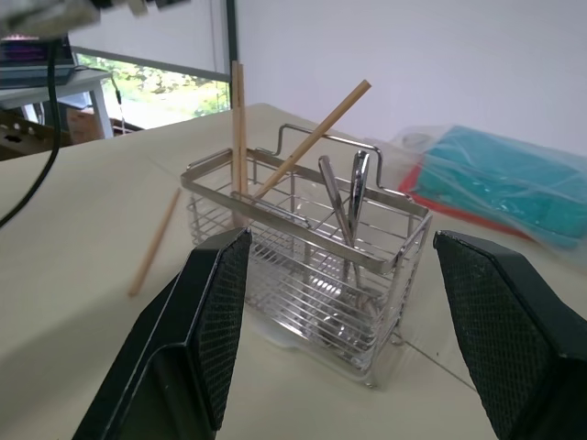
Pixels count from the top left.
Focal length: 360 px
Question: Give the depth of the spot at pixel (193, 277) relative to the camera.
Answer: The spot at pixel (193, 277) lies at roughly 7.0 cm from the camera.

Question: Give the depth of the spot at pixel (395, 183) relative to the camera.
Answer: The spot at pixel (395, 183) lies at roughly 59.6 cm from the camera.

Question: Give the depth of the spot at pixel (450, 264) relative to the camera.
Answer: The spot at pixel (450, 264) lies at roughly 9.3 cm from the camera.

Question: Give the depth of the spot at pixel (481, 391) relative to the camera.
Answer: The spot at pixel (481, 391) lies at roughly 7.5 cm from the camera.

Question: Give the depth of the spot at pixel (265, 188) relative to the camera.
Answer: The spot at pixel (265, 188) lies at roughly 31.5 cm from the camera.

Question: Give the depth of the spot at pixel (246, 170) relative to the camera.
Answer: The spot at pixel (246, 170) lies at roughly 34.5 cm from the camera.

